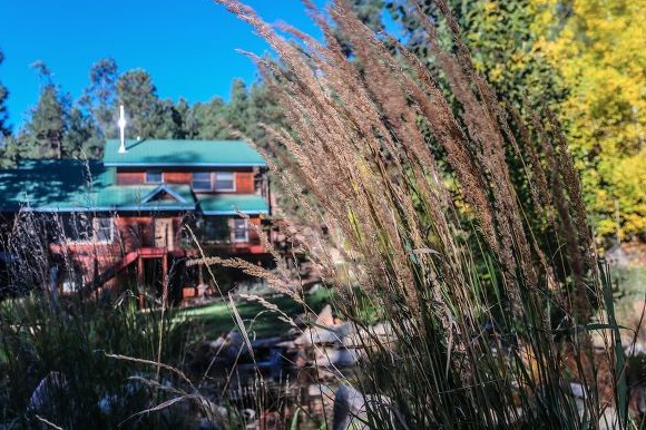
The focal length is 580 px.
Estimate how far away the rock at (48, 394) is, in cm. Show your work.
Endpoints: (62, 374), (29, 409)
Physical size ≈ 25.0 cm
Size in the image = √((62 − 29)² + (409 − 374)²) = 48 px
Distance from the camera = focal length × physical size ÷ size in the image = 580 × 25.0 ÷ 48 = 302.1 cm
